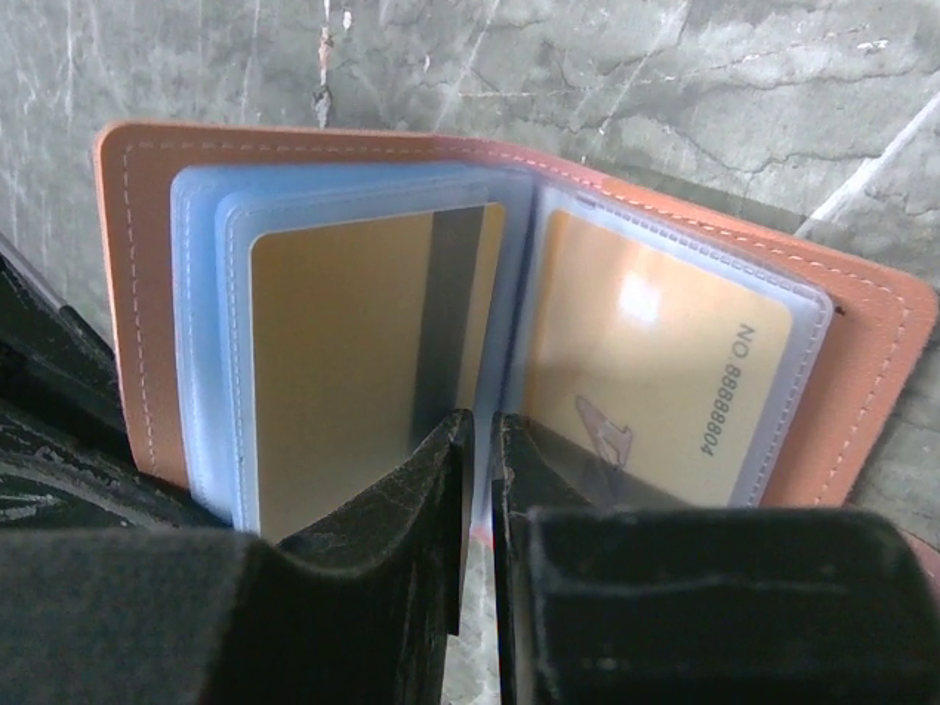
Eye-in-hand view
In the photo, the card holder at (877, 326) is found to the right of the gripper.
